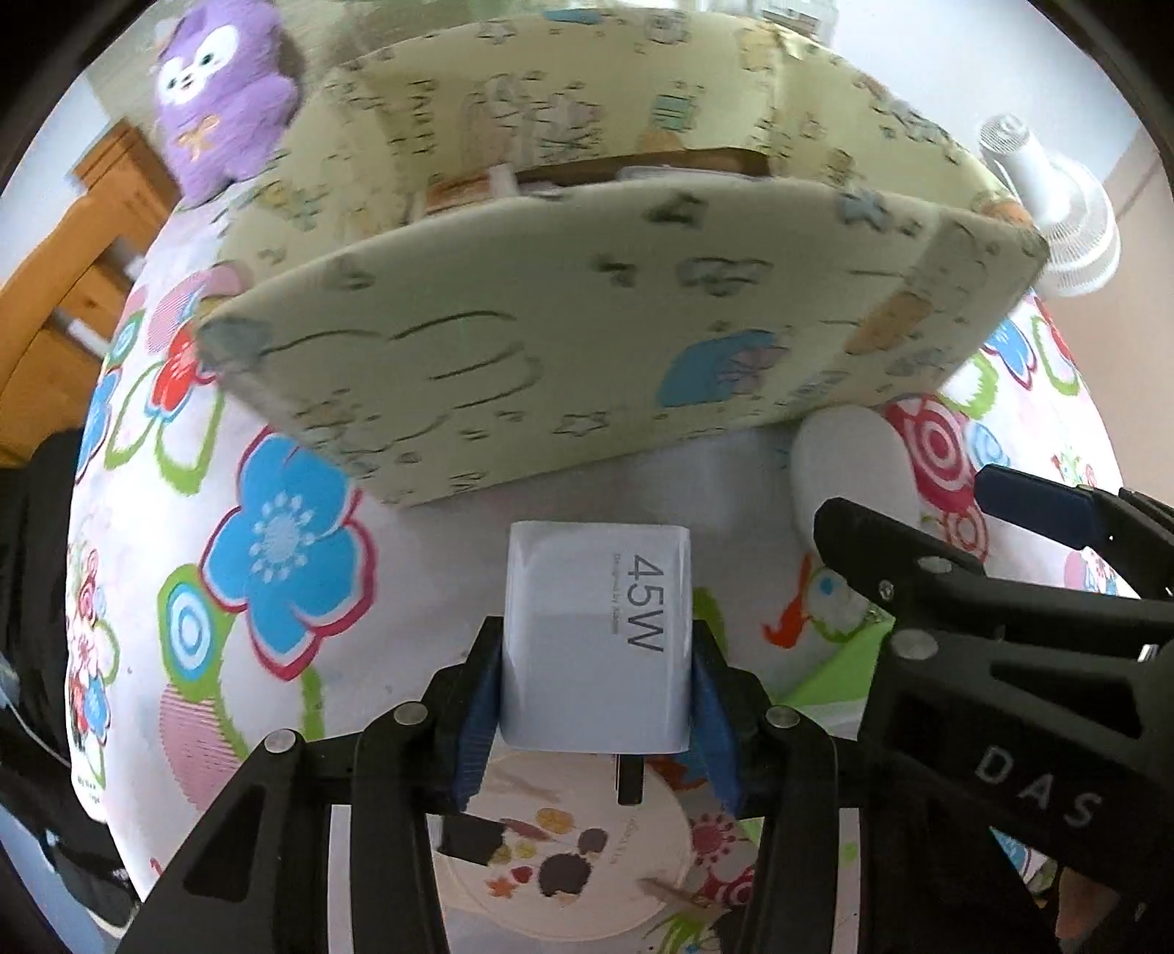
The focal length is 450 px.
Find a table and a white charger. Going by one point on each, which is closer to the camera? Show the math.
Table: pixel (309, 661), depth ≈ 12.5 cm
White charger: pixel (599, 646), depth ≈ 9.9 cm
Comparison: 9.9 < 12.5
Closer: white charger
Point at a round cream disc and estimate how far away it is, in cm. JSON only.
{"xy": [566, 874], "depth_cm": 10.2}
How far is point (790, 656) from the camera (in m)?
0.126
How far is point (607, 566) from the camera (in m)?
0.105
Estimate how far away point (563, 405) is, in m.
0.090
